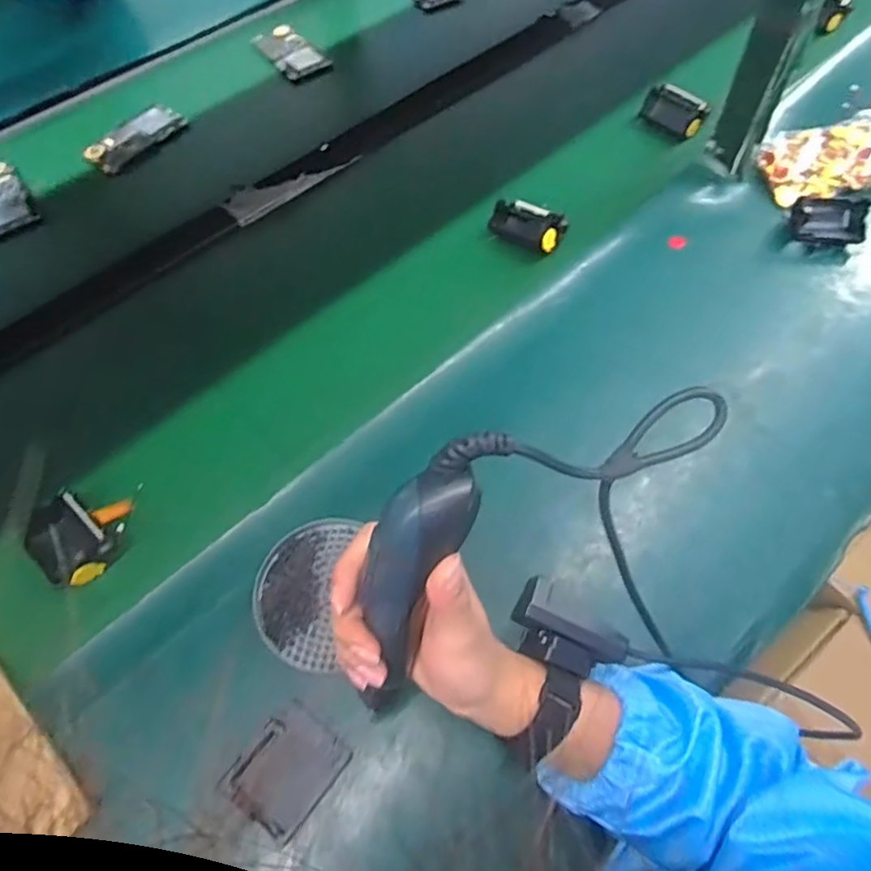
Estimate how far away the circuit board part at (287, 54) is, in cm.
88.0
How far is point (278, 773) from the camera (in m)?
0.432
